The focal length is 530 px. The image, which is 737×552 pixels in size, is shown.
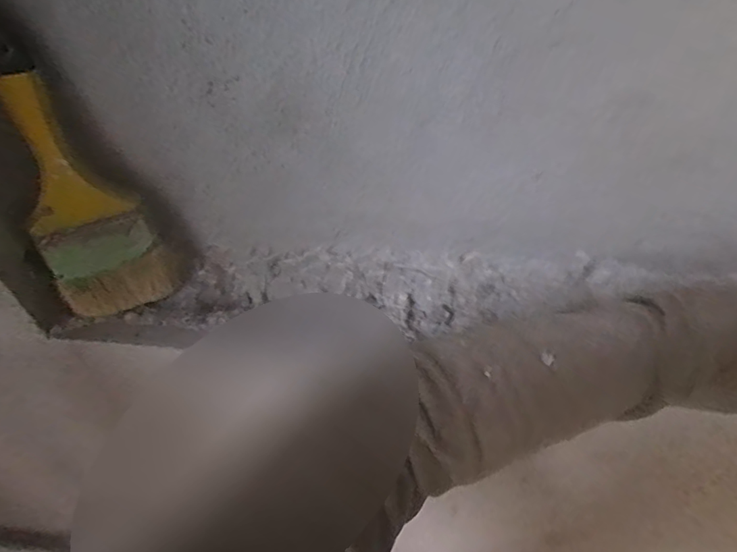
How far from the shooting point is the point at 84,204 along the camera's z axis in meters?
0.354

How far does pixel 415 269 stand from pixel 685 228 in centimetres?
18.9

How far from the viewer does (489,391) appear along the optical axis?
0.289 metres

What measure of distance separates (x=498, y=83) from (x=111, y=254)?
287 mm

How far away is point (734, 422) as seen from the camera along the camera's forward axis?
1.163 feet

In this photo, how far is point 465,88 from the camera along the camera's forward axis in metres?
0.306

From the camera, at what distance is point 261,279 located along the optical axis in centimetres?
42.5

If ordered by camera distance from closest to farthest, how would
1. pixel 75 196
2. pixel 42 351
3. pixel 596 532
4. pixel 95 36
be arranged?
1. pixel 95 36
2. pixel 75 196
3. pixel 42 351
4. pixel 596 532

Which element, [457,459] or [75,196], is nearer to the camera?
[457,459]

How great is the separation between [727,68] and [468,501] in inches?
16.09

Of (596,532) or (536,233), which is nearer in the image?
(536,233)

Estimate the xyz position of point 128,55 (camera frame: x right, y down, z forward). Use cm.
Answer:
(-14.3, -13.2, 31.2)

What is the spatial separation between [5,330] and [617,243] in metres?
0.457

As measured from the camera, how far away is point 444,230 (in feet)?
1.291

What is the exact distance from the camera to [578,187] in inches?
13.57

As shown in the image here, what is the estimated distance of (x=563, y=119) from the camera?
0.312 meters

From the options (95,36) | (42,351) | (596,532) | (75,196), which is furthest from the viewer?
(596,532)

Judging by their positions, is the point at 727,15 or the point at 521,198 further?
the point at 521,198

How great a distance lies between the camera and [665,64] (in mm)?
281

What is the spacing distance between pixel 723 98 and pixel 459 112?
14.2 centimetres

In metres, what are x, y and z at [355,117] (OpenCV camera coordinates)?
(-0.008, -0.098, 0.324)

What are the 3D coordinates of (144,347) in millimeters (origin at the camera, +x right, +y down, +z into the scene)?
(-166, 53, 393)

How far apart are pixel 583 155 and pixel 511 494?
0.318 metres
